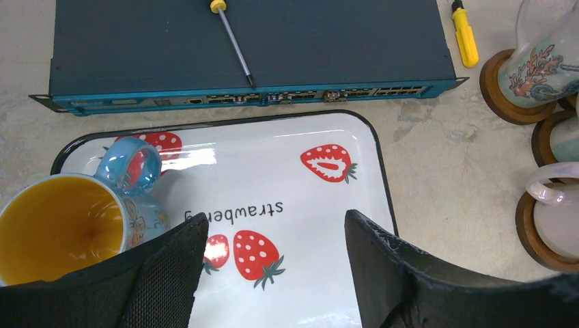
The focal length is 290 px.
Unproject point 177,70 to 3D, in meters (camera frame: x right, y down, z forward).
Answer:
(-0.122, -0.101, 0.307)

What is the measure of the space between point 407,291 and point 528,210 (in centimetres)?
38.8

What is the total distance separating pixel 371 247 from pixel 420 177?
29.1 cm

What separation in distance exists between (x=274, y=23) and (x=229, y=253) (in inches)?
10.28

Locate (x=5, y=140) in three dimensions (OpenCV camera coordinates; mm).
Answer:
(-310, -28, 312)

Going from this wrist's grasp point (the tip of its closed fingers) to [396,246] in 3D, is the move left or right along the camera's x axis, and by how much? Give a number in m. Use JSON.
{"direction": "right", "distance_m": 0.041}

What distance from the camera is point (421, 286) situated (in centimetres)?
6.5

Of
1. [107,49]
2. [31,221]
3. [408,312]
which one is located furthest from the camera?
[107,49]

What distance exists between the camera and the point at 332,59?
333 millimetres

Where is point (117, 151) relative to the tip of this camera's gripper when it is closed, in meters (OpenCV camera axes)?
(-0.130, -0.037, 0.079)

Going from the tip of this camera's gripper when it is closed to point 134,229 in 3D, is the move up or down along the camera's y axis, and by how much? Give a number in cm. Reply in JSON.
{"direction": "down", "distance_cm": 2.1}

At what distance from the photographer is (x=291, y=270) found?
1.041ft

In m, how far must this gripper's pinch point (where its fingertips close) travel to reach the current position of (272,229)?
0.18

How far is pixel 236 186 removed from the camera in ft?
1.08

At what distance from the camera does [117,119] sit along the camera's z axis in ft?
1.09

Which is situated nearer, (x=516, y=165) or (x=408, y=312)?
(x=408, y=312)

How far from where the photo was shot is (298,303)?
12.23 inches

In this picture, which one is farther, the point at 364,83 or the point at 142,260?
the point at 364,83

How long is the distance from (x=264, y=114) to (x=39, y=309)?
31.8cm

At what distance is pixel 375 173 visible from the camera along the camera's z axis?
0.34 m

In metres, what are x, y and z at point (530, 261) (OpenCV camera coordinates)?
(0.291, 0.116, 0.356)

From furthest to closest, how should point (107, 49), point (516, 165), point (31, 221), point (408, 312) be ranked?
1. point (516, 165)
2. point (107, 49)
3. point (31, 221)
4. point (408, 312)

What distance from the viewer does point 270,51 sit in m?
0.33

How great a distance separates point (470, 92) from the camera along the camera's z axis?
0.40 meters

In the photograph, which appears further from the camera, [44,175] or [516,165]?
[516,165]

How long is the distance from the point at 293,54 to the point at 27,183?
31.6cm

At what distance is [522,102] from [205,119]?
40.4cm
